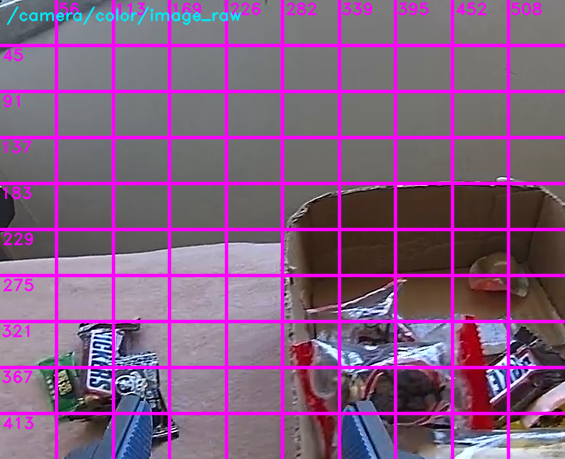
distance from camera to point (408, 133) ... 70.9 cm
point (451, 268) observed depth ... 30.6 cm
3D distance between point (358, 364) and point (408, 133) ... 58.8 cm
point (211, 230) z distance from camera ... 82.6 cm
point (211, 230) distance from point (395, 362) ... 67.0 cm
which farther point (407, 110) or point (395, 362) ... Point (407, 110)
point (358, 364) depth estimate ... 18.2 cm
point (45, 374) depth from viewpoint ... 25.9 cm
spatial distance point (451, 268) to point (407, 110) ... 43.8 cm
